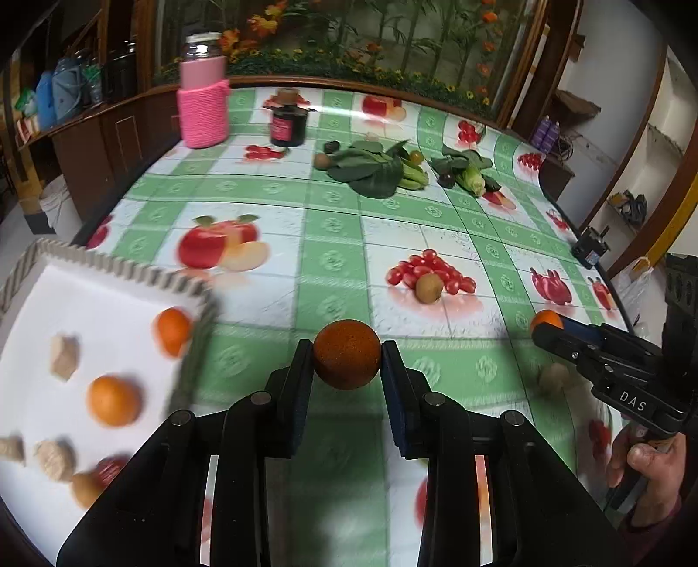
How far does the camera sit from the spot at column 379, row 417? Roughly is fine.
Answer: 16 cm
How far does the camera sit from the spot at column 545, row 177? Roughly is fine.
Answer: 118 cm
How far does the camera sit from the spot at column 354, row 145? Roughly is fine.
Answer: 33 cm
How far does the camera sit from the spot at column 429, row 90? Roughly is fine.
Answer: 101 cm
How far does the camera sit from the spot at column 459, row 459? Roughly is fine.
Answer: 5 cm
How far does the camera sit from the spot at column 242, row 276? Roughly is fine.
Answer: 21 cm
